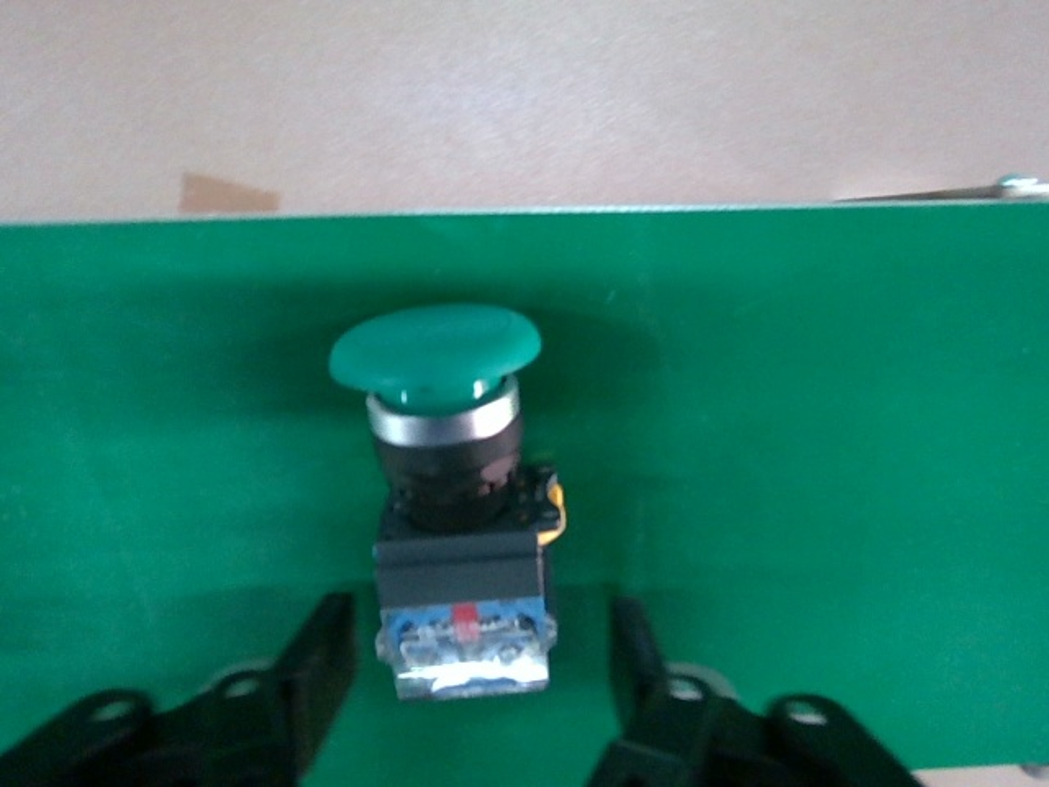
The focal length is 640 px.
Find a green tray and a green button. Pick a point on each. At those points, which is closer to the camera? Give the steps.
Green tray: pixel (789, 405), depth ≈ 14.0 cm
Green button: pixel (428, 359), depth ≈ 11.6 cm
Depths: 11.6 < 14.0
Closer to the camera: green button
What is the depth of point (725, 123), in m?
0.191
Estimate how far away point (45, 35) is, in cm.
17.9
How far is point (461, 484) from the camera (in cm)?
11.9
